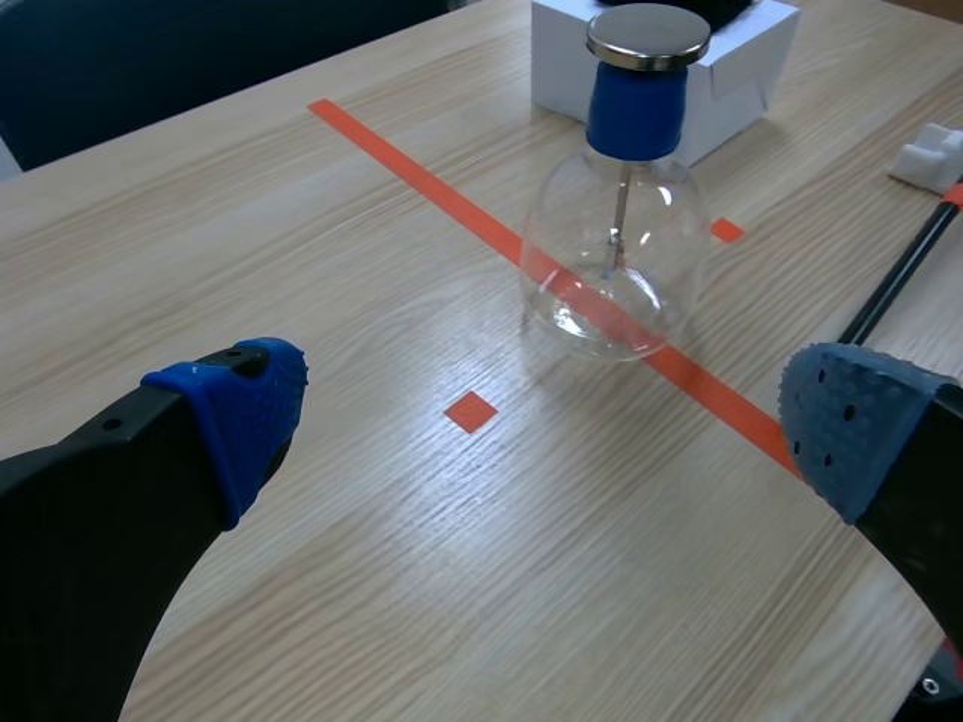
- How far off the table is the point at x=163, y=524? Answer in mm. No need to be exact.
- ~173 millimeters
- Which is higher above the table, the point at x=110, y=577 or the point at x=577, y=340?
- the point at x=110, y=577
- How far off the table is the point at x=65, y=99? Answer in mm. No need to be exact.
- ~21 millimeters
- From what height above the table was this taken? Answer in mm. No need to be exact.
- ~248 millimeters
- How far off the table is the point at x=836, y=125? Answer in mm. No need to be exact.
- ~0 millimeters
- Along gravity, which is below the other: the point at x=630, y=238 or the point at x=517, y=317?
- the point at x=517, y=317
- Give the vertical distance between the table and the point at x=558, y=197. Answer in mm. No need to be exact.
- ~82 millimeters
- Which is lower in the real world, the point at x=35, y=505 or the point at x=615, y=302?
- the point at x=615, y=302
